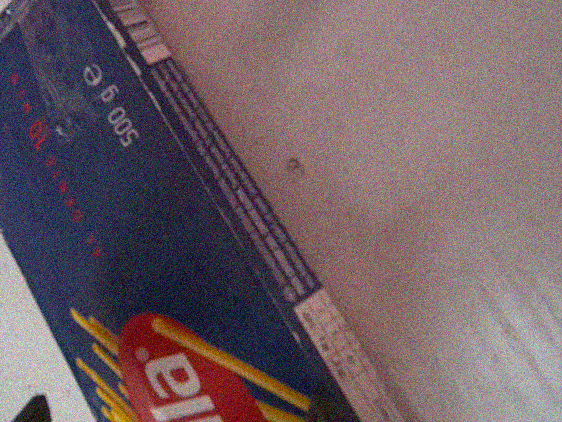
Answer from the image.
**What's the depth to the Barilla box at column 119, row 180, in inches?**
3.9 inches

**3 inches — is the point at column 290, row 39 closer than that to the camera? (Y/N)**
N

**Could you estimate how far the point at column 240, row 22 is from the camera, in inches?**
4.4 inches

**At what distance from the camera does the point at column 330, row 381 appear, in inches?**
4.0 inches

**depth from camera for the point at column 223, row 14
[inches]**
4.5 inches

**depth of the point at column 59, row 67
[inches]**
3.9 inches

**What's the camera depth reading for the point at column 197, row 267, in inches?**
3.9 inches

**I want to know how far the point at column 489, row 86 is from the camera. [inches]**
4.2 inches

